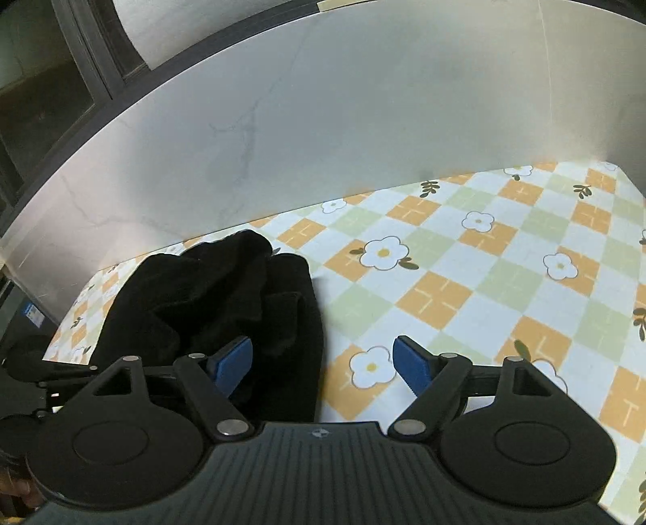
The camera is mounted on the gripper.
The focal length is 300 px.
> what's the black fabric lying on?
the checkered floral cloth
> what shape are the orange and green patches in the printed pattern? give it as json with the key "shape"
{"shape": "square"}
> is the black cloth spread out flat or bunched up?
it's bunched up in a loose heap.
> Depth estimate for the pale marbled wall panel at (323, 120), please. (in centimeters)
The estimated depth of the pale marbled wall panel at (323, 120) from the camera is 36.4 centimeters.
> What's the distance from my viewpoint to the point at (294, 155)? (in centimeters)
Measured from the camera, the point at (294, 155) is 40.5 centimeters away.
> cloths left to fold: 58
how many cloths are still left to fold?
58 cloths
